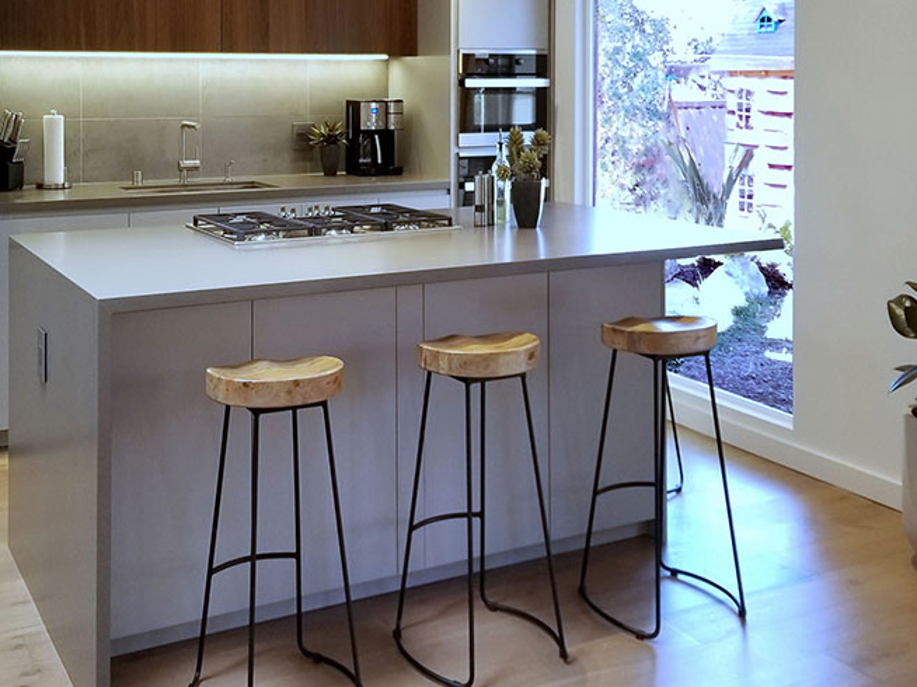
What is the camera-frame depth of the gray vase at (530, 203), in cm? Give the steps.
Opposite edges: (528, 179), (528, 229)
Actual span across the line of sight ≈ 17.1 cm
Span in pixels = 229 - 179 = 50 px
Focal length ≈ 1140 px
Distance = focal length · actual span / span in pixels = 1140 · 17.1 / 50 = 389.9 cm
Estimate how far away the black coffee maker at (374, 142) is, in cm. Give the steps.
Opposite edges: (374, 99), (374, 176)
Actual span across the line of sight ≈ 39.4 cm
Span in pixels = 176 - 99 = 77 px
Distance = focal length · actual span / span in pixels = 1140 · 39.4 / 77 = 583.3 cm
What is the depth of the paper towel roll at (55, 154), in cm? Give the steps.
Opposite edges: (54, 111), (53, 188)
Actual span across the line of sight ≈ 35.6 cm
Span in pixels = √((54 - 53)² + (188 - 111)²) = 77 px
Distance = focal length · actual span / span in pixels = 1140 · 35.6 / 77 = 527.1 cm
